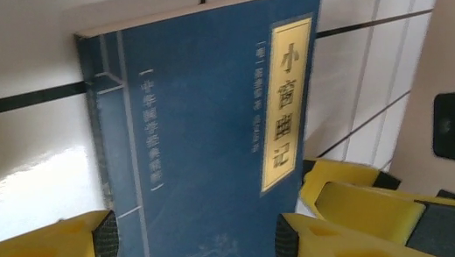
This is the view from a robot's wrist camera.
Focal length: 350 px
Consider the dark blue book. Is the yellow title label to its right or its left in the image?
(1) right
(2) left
1
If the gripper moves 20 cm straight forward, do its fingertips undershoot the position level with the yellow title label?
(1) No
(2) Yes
1
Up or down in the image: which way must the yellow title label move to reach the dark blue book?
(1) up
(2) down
2
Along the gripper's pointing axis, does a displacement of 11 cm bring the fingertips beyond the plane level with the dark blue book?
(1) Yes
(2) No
1
